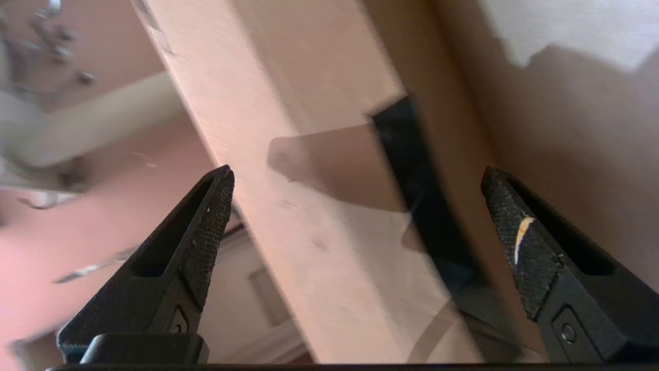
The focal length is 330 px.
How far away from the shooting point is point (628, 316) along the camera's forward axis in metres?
0.061

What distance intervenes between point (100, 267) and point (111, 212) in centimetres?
22.9

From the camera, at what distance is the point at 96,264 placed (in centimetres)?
136.2

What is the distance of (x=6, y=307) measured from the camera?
50.86 inches

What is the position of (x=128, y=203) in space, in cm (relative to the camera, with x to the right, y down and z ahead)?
(-87.0, 7.1, 140.8)

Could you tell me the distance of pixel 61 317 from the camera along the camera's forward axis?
1315 millimetres

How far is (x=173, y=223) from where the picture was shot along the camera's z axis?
0.085 m

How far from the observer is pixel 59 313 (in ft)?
4.325

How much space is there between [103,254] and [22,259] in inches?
11.75

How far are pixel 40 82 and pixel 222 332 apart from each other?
1318 millimetres

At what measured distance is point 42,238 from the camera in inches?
52.88

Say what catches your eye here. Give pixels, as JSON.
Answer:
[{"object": "dark tape strip", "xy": [411, 170]}]

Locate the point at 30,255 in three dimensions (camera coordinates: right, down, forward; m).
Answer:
(-1.225, 0.281, 1.329)

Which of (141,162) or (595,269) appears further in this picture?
(141,162)

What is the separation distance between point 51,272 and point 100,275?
19.1 centimetres

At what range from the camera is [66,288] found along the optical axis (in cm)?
133.4

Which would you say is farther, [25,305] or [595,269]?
[25,305]
